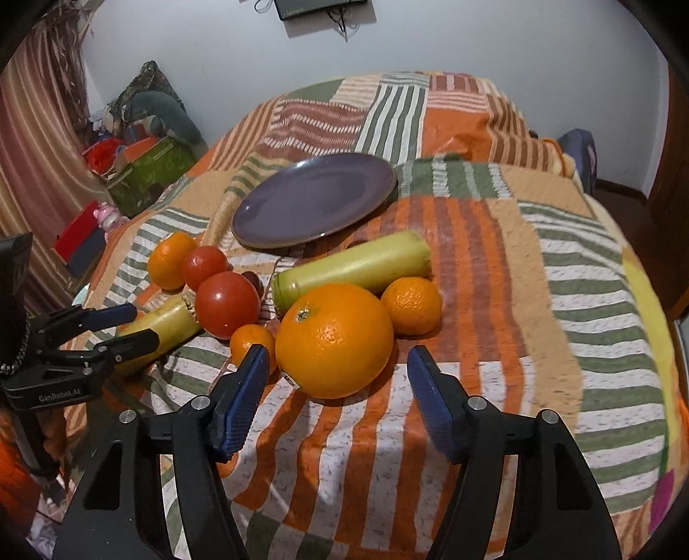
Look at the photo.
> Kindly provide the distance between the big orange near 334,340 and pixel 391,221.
Around 14.2 cm.
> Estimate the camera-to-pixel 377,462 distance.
Its depth is about 9.9 cm.
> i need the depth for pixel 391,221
About 22.4 cm from the camera.
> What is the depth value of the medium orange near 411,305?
14.4 cm.
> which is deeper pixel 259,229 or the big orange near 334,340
The farther one is pixel 259,229.
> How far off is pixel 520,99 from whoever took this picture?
81.8 cm or so.
